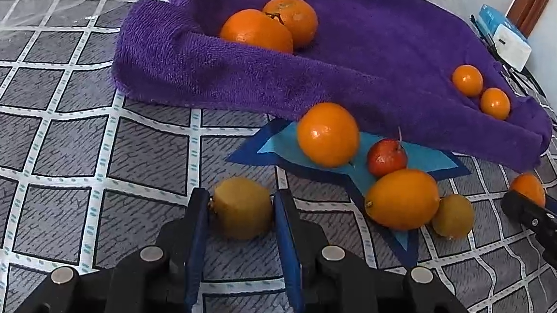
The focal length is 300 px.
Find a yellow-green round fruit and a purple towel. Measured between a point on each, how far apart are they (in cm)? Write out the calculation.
Yellow-green round fruit: pixel (241, 208), depth: about 11.1 cm
Purple towel: pixel (367, 56), depth: about 22.4 cm
Difference across the image: about 13.5 cm
Depth difference = 22.4 - 11.1 = 11.3 cm
Straight-line distance = sqrt(difference across the image^2 + depth difference^2) = sqrt(13.5^2 + 11.3^2) = 17.6 cm
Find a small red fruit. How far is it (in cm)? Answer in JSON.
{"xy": [387, 157], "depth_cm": 14.3}
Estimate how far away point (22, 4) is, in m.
0.184
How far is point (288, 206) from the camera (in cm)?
10.1
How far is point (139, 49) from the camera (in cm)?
13.9
